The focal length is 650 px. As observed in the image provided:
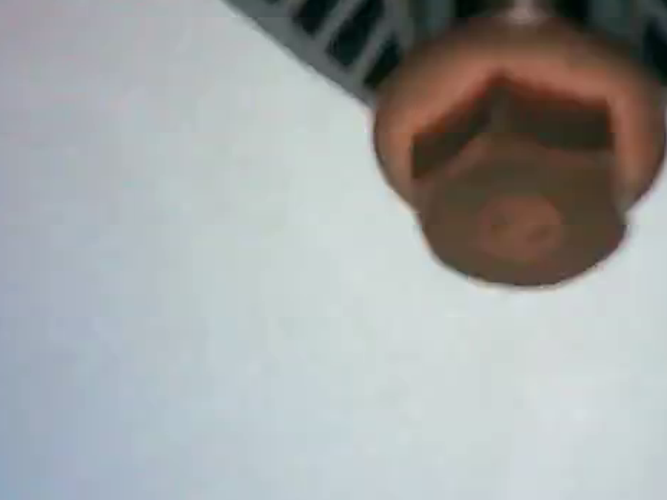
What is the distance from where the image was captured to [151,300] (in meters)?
0.217

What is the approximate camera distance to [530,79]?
0.063 metres

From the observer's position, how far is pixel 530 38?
0.209 feet

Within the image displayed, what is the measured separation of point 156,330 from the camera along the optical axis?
0.212 meters

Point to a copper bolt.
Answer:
(517,162)

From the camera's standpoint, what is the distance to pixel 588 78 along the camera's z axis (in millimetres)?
63
